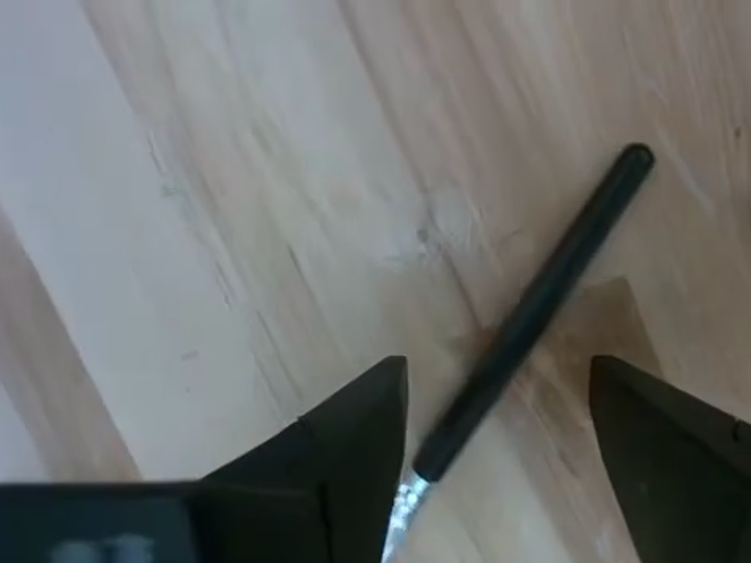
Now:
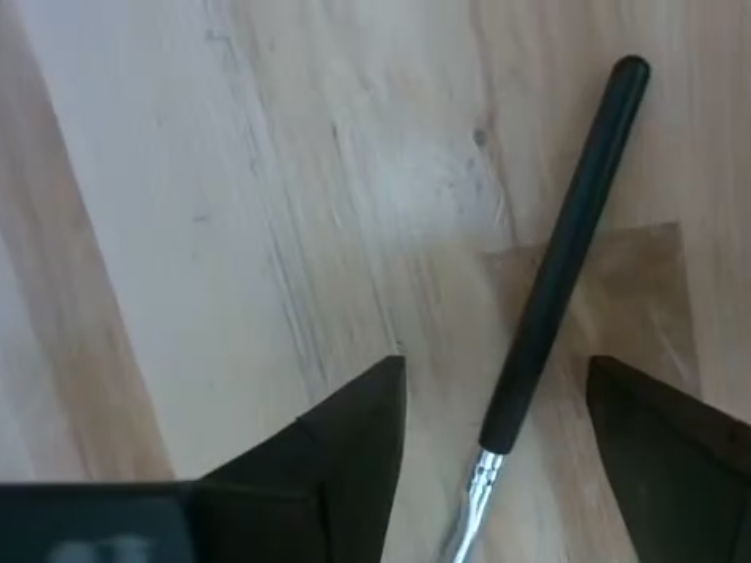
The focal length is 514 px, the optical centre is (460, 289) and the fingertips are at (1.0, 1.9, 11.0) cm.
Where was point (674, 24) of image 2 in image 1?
[578, 107]
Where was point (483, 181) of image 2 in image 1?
[434, 272]
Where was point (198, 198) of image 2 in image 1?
[183, 336]
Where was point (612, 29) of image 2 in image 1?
[524, 124]
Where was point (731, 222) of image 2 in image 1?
[673, 267]
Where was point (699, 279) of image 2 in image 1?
[657, 324]
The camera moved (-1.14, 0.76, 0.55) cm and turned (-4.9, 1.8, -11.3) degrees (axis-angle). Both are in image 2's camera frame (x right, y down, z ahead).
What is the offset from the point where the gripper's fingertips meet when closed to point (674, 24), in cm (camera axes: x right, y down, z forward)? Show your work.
Match in image 1: (578, 107)
Lens distortion: small
With the camera's turn undone = (578, 107) rotated by (4.9, -1.8, 11.3) degrees = (603, 84)
Shift in x = 603 − 674 = -71 px
Pixels from centre = 603 − 460 = 143 px
Depth = (focal length × move right − pixels from centre × move ahead) / shift = (514 × (-1.14) − 143 × 0.55) / (-71) = (-585.96 − 78.65) / (-71) = -664.61 / (-71) = 9.4 cm
Right of the camera = (x − centre x) × depth / focal length = (674 − 460) × 9.4 / 514 = 3.9 cm
Down from the camera = (y − centre y) × depth / focal length = (24 − 289) × 9.4 / 514 = -4.8 cm
From the fingertips = (right, down, depth) − fingertips = (3.9, -4.8, 9.4) − (1.0, 1.9, 11.0) = (2.9, -6.7, -1.6) cm
If I closed now, would that point be between the fingertips? no
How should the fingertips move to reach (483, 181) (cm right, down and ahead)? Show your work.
Match in image 1: (434, 272)
Lens distortion: small
With the camera's turn undone = (434, 272) rotated by (4.9, -1.8, 11.3) degrees = (426, 222)
Shift in x = 426 − 483 = -57 px
Pixels from centre = 426 − 460 = -34 px
Depth = (focal length × move right − pixels from centre × move ahead) / shift = (514 × (-1.14) − (-34) × 0.55) / (-57) = (-585.96 − (-18.7)) / (-57) = -567.26 / (-57) = 10.0 cm
Right of the camera = (x − centre x) × depth / focal length = (483 − 460) × 10.0 / 514 = 0.4 cm
Down from the camera = (y − centre y) × depth / focal length = (181 − 289) × 10.0 / 514 = -2.1 cm
From the fingertips = (right, down, depth) − fingertips = (0.4, -2.1, 10.0) − (1.0, 1.9, 11.0) = (-0.6, -4.0, -1.0) cm
If I closed now, would that point be between the fingertips? no
